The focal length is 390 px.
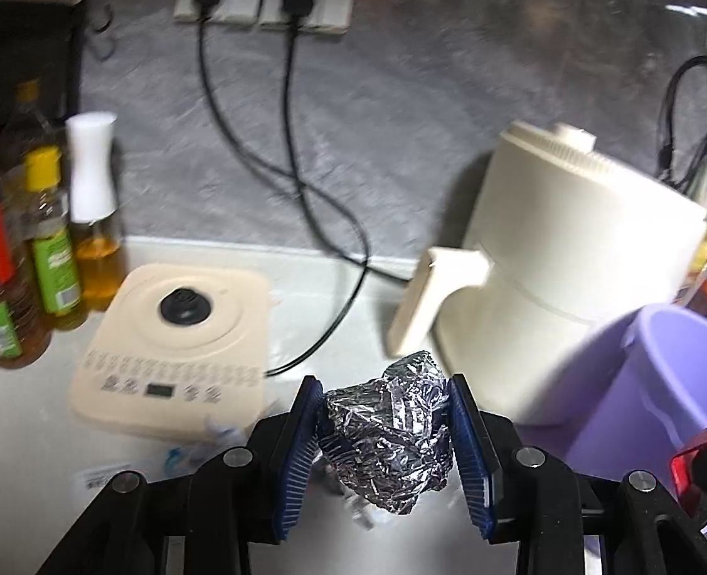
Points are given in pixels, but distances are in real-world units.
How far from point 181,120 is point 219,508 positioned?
0.397 m

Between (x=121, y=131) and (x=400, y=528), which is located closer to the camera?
(x=400, y=528)

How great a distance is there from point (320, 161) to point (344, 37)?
0.451 ft

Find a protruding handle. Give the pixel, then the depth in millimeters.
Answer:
(422, 297), 340 millimeters

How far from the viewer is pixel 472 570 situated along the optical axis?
21.3cm

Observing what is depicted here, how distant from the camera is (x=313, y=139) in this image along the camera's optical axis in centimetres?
39.1

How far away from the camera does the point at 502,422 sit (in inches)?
3.58

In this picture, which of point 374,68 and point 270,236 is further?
point 270,236

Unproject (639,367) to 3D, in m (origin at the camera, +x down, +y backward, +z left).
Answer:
(0.051, -0.192, -0.181)

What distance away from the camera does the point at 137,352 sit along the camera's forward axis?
30.2 cm

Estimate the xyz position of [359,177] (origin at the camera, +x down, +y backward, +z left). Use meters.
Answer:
(-0.123, -0.422, -0.005)

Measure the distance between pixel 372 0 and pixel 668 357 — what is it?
45.2 centimetres

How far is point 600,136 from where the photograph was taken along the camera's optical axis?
41.7 centimetres

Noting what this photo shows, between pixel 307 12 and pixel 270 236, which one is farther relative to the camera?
pixel 270 236

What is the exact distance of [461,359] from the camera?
36.9 cm

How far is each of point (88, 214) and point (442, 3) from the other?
423mm

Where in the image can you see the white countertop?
(37,451)

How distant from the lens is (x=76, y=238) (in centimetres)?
32.6

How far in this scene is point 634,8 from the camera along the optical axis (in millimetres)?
309
